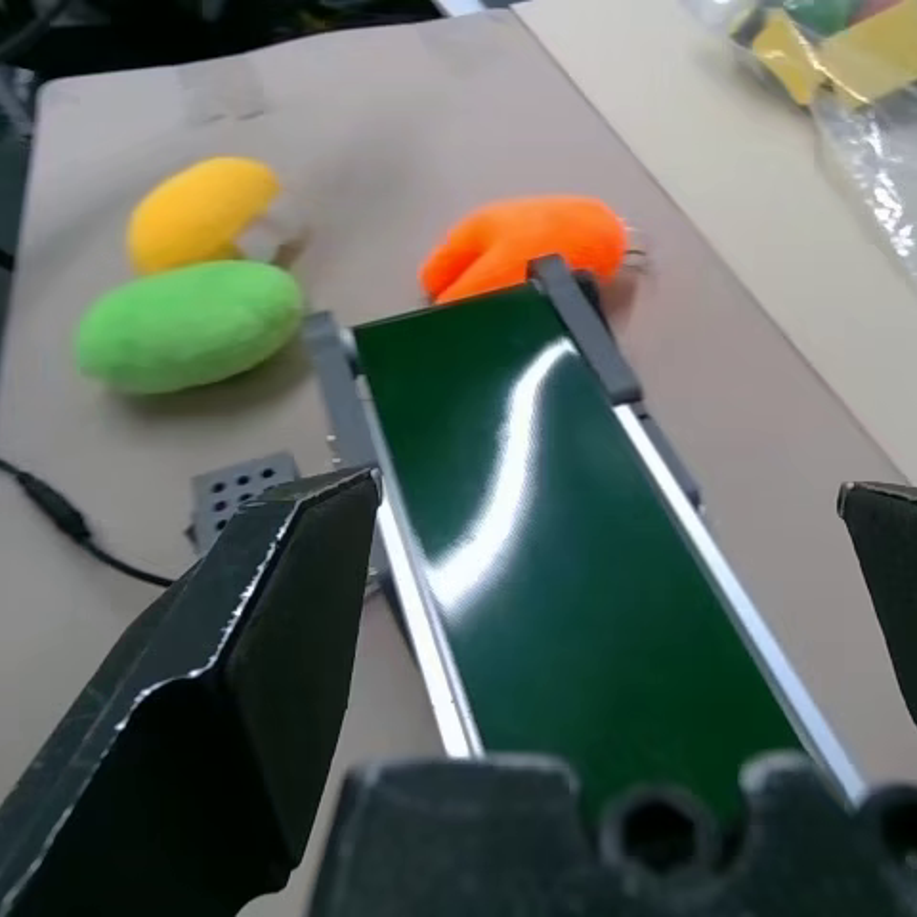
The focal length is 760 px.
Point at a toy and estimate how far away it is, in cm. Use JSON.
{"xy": [205, 213], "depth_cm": 40.5}
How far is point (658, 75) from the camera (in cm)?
58.7
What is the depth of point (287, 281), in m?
0.370
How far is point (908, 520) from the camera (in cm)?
8.7
